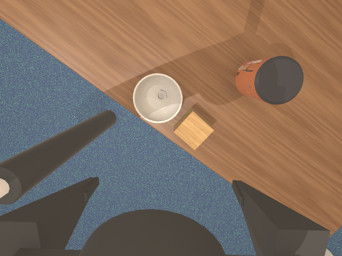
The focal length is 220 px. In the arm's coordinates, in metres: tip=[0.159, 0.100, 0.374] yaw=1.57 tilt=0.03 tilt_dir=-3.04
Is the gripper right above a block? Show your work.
Block: at (193, 128)
Where the gripper would land: (173, 116)
Gap right in the image ≈ 0.036 m
Gap up in the image ≈ -0.012 m
Image right, in the arm's axes = (cos(yaw), sin(yaw)) = (cos(1.57), sin(1.57)) = (0.001, 1.000)
Image up, in the arm's axes = (-sin(yaw), cos(yaw)) = (-1.000, 0.001)
Move = gap right × image right + gap up × image up = 0.036 × (0.001, 1.000) + (-0.012) × (-1.000, 0.001) = (0.012, 0.036) m
Target = tip + move = (0.159, 0.100) + (0.012, 0.036) = (0.171, 0.136) m
Length of the move = √(0.012² + 0.036²) = 0.038 m
Lined up (within 0.02 m)? 0.038 ≥ 0.02, so no
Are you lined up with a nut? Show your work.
Nut: at (158, 95)
Where the gripper would land: (173, 116)
Gap right in the image ≈ -0.030 m
Gap up in the image ≈ 0.043 m
Image right, in the arm's axes = (cos(yaw), sin(yaw)) = (cos(1.57), sin(1.57)) = (0.001, 1.000)
Image up, in the arm's axes = (-sin(yaw), cos(yaw)) = (-1.000, 0.001)
Move = gap right × image right + gap up × image up = -0.030 × (0.001, 1.000) + 0.043 × (-1.000, 0.001) = (-0.043, -0.030) m
Target = tip + move = (0.159, 0.100) + (-0.043, -0.030) = (0.116, 0.070) m
Length of the move = √((-0.043)² + (-0.030)²) = 0.052 m
Lined up (within 0.02 m)? 0.052 ≥ 0.02, so no
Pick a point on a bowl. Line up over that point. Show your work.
Bowl: at (150, 101)
Where the gripper would land: (173, 116)
Gap right in the image ≈ -0.046 m
Gap up in the image ≈ 0.030 m
Image right, in the arm's axes = (cos(yaw), sin(yaw)) = (cos(1.57), sin(1.57)) = (0.001, 1.000)
Image up, in the arm's axes = (-sin(yaw), cos(yaw)) = (-1.000, 0.001)
Move = gap right × image right + gap up × image up = -0.046 × (0.001, 1.000) + 0.030 × (-1.000, 0.001) = (-0.030, -0.046) m
Target = tip + move = (0.159, 0.100) + (-0.030, -0.046) = (0.129, 0.054) m
Length of the move = √((-0.030)² + (-0.046)²) = 0.055 m
Lined up to begin with (within 0.02 m)? 0.055 ≥ 0.02, so no
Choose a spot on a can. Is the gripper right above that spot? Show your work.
Can: at (270, 80)
Where the gripper would land: (173, 116)
Gap right in the image ≈ 0.135 m
Gap up in the image ≈ 0.076 m
Image right, in the arm's axes = (cos(yaw), sin(yaw)) = (cos(1.57), sin(1.57)) = (0.001, 1.000)
Image up, in the arm's axes = (-sin(yaw), cos(yaw)) = (-1.000, 0.001)
Move = gap right × image right + gap up × image up = 0.135 × (0.001, 1.000) + 0.076 × (-1.000, 0.001) = (-0.076, 0.135) m
Target = tip + move = (0.159, 0.100) + (-0.076, 0.135) = (0.083, 0.235) m
Length of the move = √((-0.076)² + 0.135²) = 0.155 m
Lined up (within 0.02 m)? 0.155 ≥ 0.02, so no
